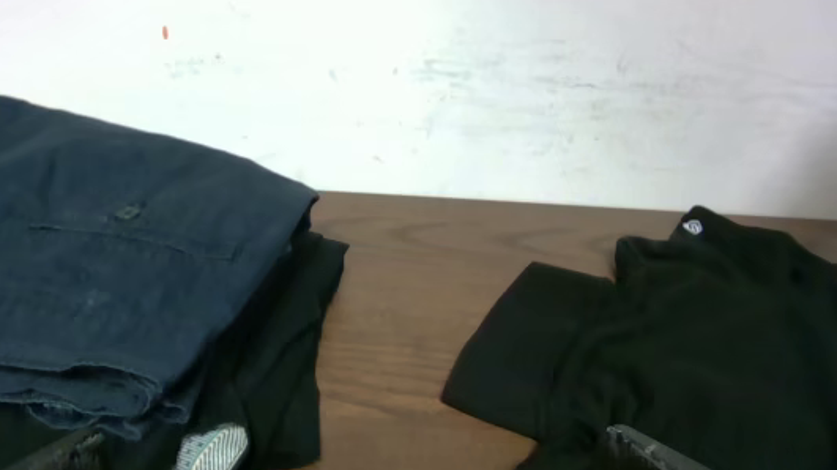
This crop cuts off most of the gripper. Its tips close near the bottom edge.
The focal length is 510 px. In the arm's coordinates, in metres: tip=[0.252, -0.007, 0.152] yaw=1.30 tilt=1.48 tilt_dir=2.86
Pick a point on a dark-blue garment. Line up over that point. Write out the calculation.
Dark-blue garment: at (70, 242)
Where the gripper would land: below the image
Offset right in the image ~ -0.148 m
Offset up in the image ~ 0.178 m
Image right, in the arm's axes = (cos(yaw), sin(yaw)) = (cos(1.30), sin(1.30)) = (0.267, 0.964)
Image up, in the arm's axes = (-sin(yaw), cos(yaw)) = (-0.964, 0.267)
Move = offset right * image right + offset up * image up = -0.148 * (0.267, 0.964) + 0.178 * (-0.964, 0.267) = (-0.211, -0.095) m
Target = tip + move = (0.252, -0.007) + (-0.211, -0.095) = (0.041, -0.102) m
Length of the move = sqrt((-0.211)**2 + (-0.095)**2) = 0.231 m
Lined up already (within 0.02 m)? 0.231 >= 0.02, so no
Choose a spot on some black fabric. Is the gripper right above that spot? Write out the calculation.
Black fabric: at (695, 352)
Where the gripper would land: below the image
Offset right in the image ~ 0.266 m
Offset up in the image ~ 0.230 m
Image right, in the arm's axes = (cos(yaw), sin(yaw)) = (cos(1.30), sin(1.30)) = (0.267, 0.964)
Image up, in the arm's axes = (-sin(yaw), cos(yaw)) = (-0.964, 0.267)
Move = offset right * image right + offset up * image up = 0.266 * (0.267, 0.964) + 0.230 * (-0.964, 0.267) = (-0.151, 0.318) m
Target = tip + move = (0.252, -0.007) + (-0.151, 0.318) = (0.101, 0.311) m
Length of the move = sqrt((-0.151)**2 + 0.318**2) = 0.352 m
Lined up (within 0.02 m)? 0.352 >= 0.02, so no
